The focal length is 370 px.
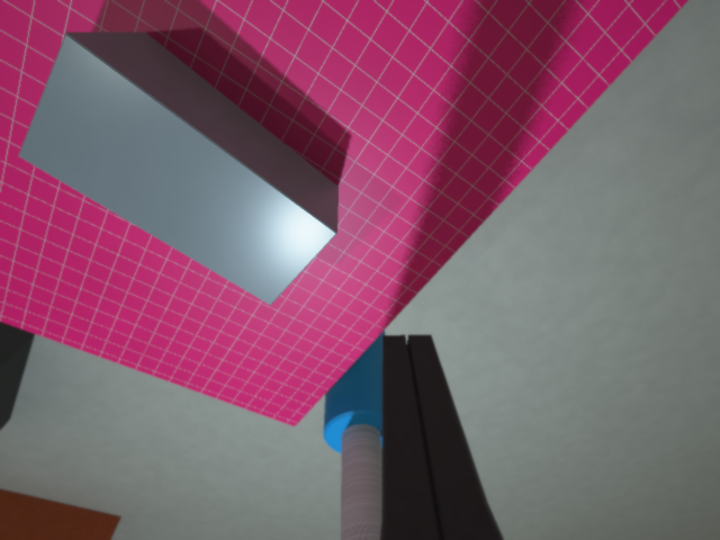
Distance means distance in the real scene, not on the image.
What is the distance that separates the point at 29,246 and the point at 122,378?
1.33m

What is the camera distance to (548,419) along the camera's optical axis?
1.65 m

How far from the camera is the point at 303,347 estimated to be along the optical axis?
386mm

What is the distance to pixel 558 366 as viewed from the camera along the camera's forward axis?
1.46m

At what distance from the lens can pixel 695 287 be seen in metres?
1.27

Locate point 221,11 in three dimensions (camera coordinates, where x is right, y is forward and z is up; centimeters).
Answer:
(-8.6, 23.1, 16.0)

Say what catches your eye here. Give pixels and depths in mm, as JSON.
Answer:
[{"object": "box", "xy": [180, 161], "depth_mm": 200}]

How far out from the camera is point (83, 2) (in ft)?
0.74

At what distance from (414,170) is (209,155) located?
0.15 m

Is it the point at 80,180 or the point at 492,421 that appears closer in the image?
the point at 80,180

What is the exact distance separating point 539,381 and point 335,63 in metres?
1.58

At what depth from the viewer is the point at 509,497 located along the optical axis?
201.6 centimetres

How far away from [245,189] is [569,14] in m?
0.23

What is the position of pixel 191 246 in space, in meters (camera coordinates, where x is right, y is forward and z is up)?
(-0.103, 0.228, 0.014)

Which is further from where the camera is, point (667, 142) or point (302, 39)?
point (667, 142)

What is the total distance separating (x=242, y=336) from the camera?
0.38 meters

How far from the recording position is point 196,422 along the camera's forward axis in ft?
5.15

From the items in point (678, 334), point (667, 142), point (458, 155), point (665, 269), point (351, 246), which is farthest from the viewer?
point (678, 334)
